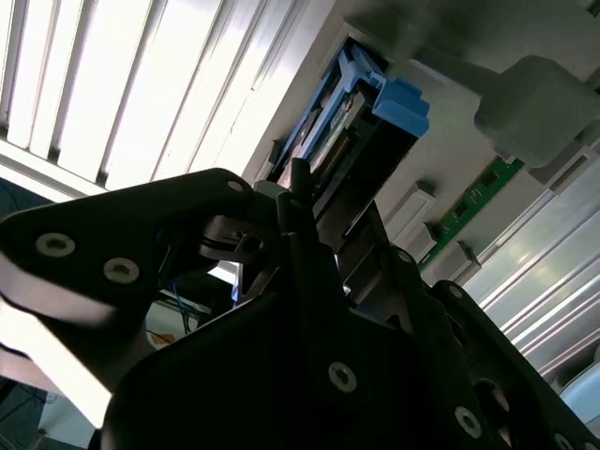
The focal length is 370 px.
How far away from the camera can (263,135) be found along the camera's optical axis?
0.27 metres

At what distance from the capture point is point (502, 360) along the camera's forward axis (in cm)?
9.8

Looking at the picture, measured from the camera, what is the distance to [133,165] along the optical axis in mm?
294

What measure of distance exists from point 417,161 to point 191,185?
0.21 meters

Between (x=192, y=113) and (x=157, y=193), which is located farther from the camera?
(x=192, y=113)

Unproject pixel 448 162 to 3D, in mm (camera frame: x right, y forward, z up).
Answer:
(109, 269, 44)

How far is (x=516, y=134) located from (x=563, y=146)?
0.059 feet

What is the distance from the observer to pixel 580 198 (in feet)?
0.95

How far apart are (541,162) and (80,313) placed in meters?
0.14

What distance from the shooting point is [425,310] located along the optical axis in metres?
0.09

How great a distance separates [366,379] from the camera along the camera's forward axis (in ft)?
0.23

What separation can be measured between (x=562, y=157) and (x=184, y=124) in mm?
267

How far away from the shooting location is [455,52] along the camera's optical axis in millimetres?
234

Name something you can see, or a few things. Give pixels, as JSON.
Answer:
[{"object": "disk", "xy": [397, 100]}]

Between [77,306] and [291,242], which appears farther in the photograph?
[291,242]

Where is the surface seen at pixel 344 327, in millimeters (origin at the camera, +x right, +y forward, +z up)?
(9, 77, -22)

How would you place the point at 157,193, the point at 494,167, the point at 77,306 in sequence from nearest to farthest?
the point at 77,306
the point at 157,193
the point at 494,167

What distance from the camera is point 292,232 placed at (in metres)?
0.10
